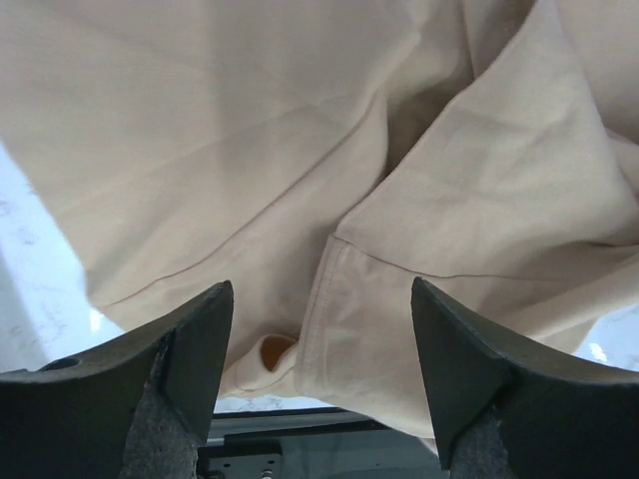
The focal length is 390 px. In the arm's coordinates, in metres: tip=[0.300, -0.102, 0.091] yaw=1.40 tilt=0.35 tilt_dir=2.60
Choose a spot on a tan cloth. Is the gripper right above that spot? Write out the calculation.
Tan cloth: at (201, 140)
Spot straight below the gripper: (302, 197)
Error right in the image: about -0.050 m
Error up in the image: about 0.035 m
Image right, in the arm's axes = (cos(yaw), sin(yaw)) = (cos(1.40), sin(1.40)) = (0.170, 0.985)
Image up, in the arm's axes = (-sin(yaw), cos(yaw)) = (-0.985, 0.170)
Move = error right * image right + error up * image up = -0.050 * (0.170, 0.985) + 0.035 * (-0.985, 0.170) = (-0.043, -0.043) m
Goal = tip + move = (0.300, -0.102) + (-0.043, -0.043) = (0.257, -0.145) m
Distance to move = sqrt((-0.043)^2 + (-0.043)^2) = 0.061 m
Lined up (within 0.02 m)? 0.061 >= 0.02, so no
